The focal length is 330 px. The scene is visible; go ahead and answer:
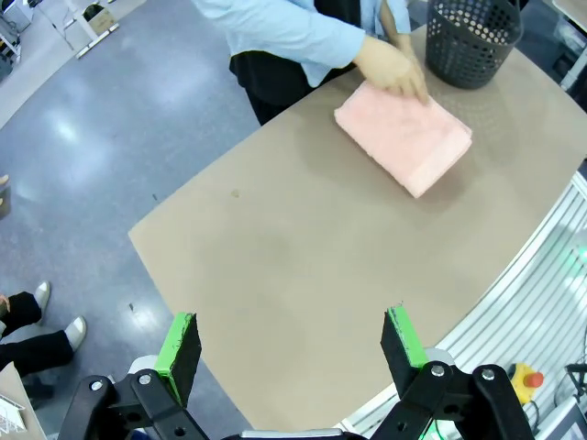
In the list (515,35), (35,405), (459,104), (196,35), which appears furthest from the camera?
(196,35)

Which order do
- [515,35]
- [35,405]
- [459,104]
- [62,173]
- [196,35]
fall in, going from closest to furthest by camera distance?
[515,35]
[459,104]
[35,405]
[62,173]
[196,35]

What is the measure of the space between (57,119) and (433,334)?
9.385 feet

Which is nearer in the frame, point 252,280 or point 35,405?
point 252,280

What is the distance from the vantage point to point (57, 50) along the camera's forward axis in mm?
2206

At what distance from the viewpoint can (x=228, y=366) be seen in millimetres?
594

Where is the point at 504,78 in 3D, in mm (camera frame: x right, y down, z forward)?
(590, -408, 727)

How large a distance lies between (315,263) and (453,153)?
348mm

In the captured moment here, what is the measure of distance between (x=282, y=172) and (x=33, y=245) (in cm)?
206.5

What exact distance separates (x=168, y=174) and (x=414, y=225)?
1.519m

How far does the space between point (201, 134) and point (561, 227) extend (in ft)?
5.898

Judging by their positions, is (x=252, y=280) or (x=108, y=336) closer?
(x=252, y=280)

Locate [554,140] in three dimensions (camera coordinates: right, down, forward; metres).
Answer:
(0.683, -0.221, 0.654)

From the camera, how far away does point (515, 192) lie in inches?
24.75

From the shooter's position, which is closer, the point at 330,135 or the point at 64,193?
the point at 330,135

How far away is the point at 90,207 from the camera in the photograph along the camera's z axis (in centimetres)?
179.8

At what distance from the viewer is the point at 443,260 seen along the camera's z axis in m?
0.608

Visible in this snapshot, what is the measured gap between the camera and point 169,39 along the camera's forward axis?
7.179 feet

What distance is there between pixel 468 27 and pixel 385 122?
0.442 meters

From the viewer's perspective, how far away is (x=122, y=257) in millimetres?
1670

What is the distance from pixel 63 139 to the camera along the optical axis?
2026 mm

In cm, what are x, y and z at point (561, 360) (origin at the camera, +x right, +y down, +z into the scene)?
(71.9, 36.2, 62.1)

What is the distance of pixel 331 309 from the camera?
60.8 cm
